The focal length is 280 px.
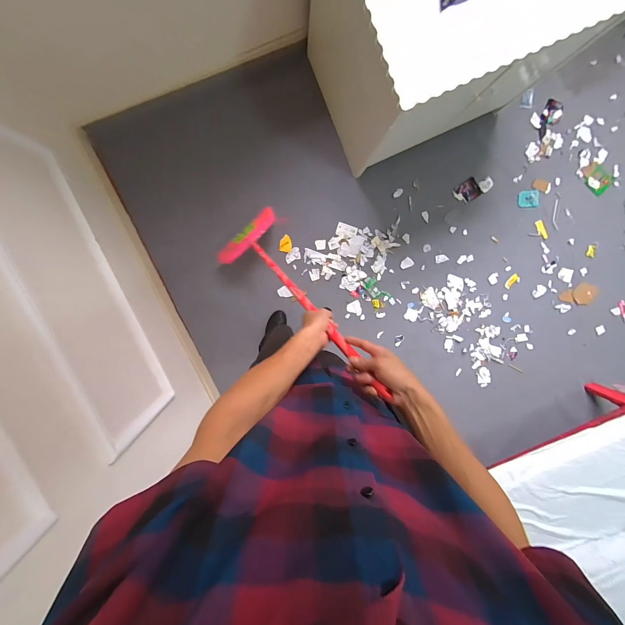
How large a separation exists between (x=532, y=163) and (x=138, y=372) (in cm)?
202.8

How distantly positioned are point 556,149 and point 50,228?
217.6 cm

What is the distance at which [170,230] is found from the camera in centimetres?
132.5

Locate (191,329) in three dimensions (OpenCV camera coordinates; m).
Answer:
(-0.601, 0.086, 1.375)

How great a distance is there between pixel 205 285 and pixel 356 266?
2.408 feet

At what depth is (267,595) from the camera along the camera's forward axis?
0.571 ft

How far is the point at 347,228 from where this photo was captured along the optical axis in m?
1.350

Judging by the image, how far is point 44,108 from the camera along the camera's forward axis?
0.853 metres

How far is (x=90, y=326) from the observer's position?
87.9cm

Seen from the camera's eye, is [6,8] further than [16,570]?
Yes

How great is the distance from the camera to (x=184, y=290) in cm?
134.7

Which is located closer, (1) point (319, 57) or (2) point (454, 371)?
(1) point (319, 57)

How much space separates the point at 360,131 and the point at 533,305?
126.6 cm

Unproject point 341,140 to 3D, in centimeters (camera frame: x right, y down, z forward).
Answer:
(13.4, -80.6, 130.3)

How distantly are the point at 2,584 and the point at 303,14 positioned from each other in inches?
70.45

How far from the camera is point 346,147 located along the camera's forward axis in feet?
4.246

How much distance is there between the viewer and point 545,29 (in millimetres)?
748

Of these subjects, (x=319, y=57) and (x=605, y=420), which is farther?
(x=605, y=420)

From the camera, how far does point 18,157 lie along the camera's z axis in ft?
2.600

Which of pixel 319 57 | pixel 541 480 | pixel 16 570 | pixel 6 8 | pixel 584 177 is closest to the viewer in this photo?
pixel 16 570

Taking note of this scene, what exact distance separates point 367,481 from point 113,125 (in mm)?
1520

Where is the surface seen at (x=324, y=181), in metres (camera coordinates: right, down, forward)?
(0.060, -0.624, 1.327)

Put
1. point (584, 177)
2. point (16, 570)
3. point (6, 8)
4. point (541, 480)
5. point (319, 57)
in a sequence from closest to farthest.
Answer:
point (16, 570) → point (6, 8) → point (319, 57) → point (541, 480) → point (584, 177)
